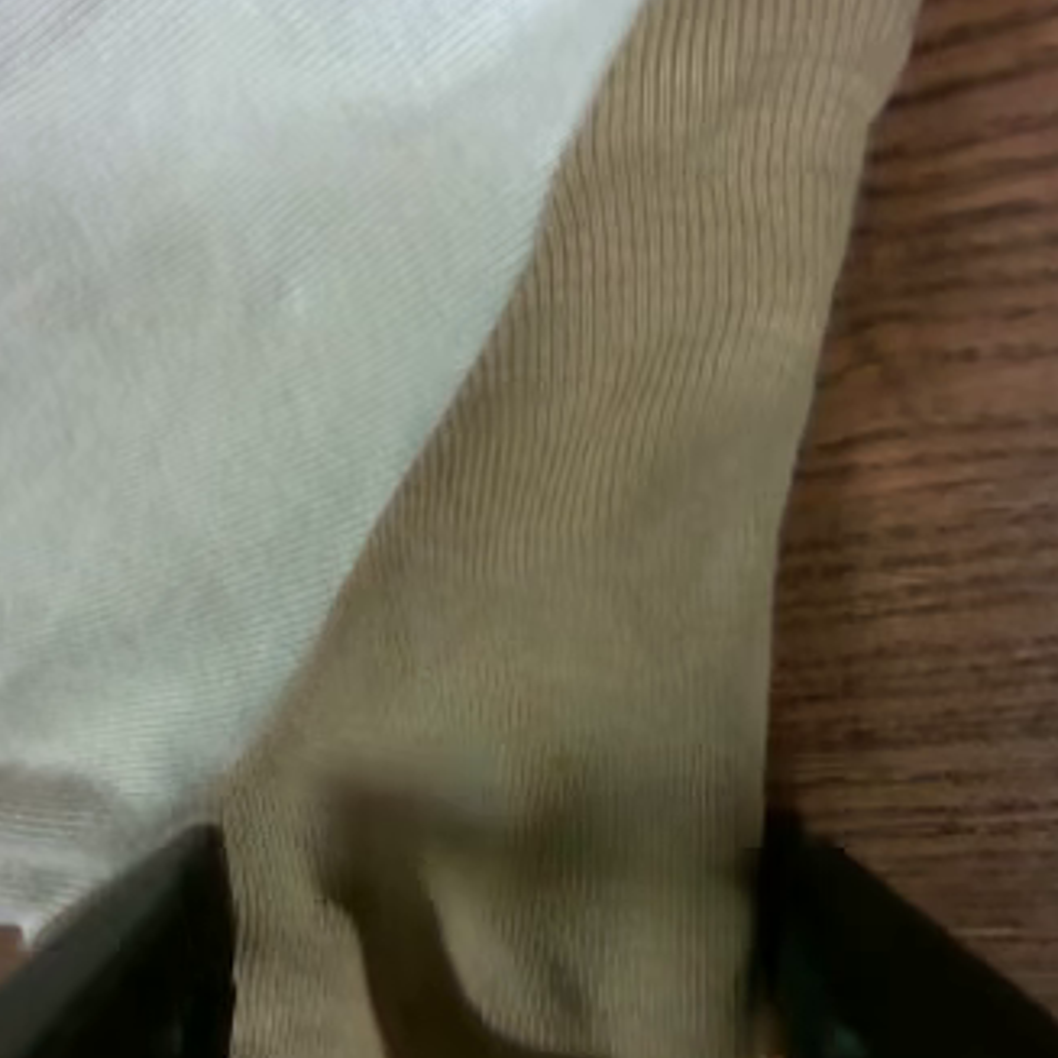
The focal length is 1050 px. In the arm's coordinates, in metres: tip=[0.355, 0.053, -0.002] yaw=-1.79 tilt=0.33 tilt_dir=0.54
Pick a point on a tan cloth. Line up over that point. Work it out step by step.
Tan cloth: pixel (493, 810)
Where the gripper would land: (531, 857)
Offset right in the picture ≈ -0.004 m
Offset up in the picture ≈ 0.004 m
Picture right, in the arm's axes = (cos(yaw), sin(yaw)) = (cos(-1.79), sin(-1.79)) = (-0.217, -0.976)
Picture up, in the arm's axes = (-sin(yaw), cos(yaw)) = (0.976, -0.217)
Move = offset right · picture right + offset up · picture up = -0.004 · (-0.217, -0.976) + 0.004 · (0.976, -0.217) = (0.005, 0.003) m
Goal = tip + move = (0.355, 0.053) + (0.005, 0.003) = (0.360, 0.056) m
Distance to move = √(0.005² + 0.003²) = 0.006 m
Lined up already (within 0.02 m)? 0.006 < 0.02, so yes
